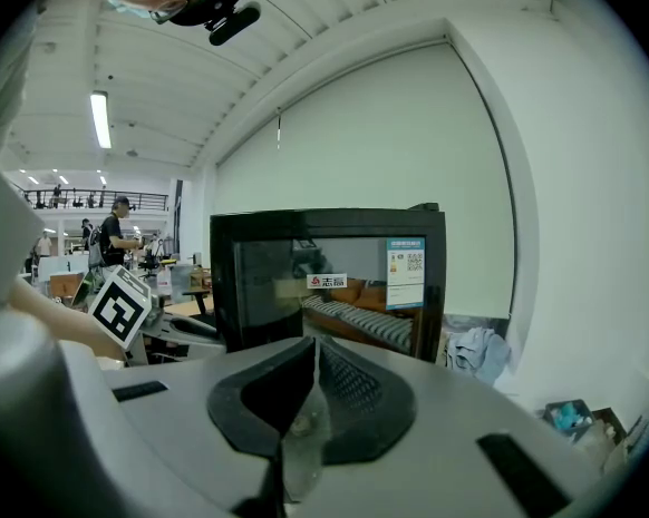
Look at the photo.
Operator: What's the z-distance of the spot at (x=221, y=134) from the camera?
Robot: 1.859 meters
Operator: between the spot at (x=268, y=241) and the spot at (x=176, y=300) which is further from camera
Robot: The spot at (x=176, y=300)
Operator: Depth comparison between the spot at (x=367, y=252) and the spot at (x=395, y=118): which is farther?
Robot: The spot at (x=395, y=118)
